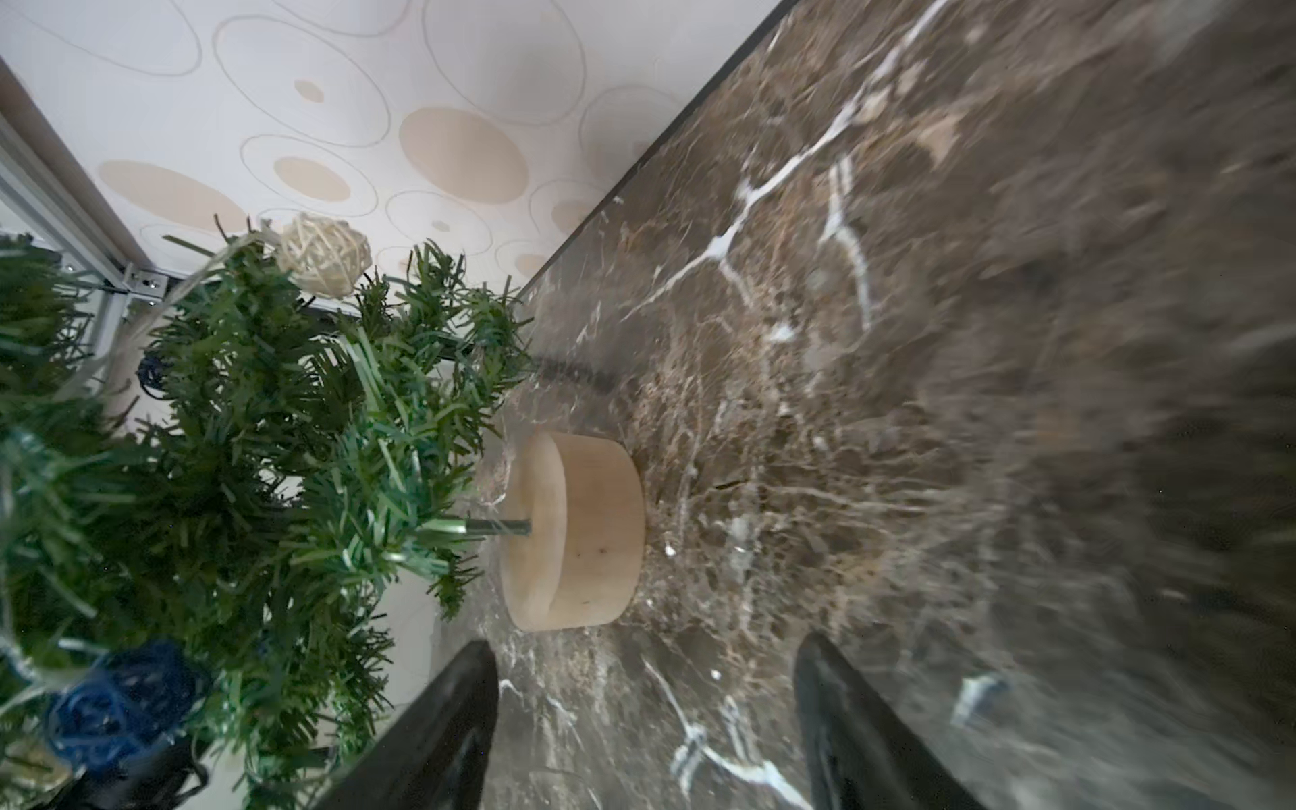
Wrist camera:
Query: Is the arm more likely to bump nearby things while moving the smooth tan pot at <569, 569> than while moving the cream wicker ball?
Options: no | yes
Result: yes
Query: Which would use up less space in a suitcase: the smooth tan pot at <569, 569> or the cream wicker ball?
Options: the cream wicker ball | the smooth tan pot
Result: the cream wicker ball
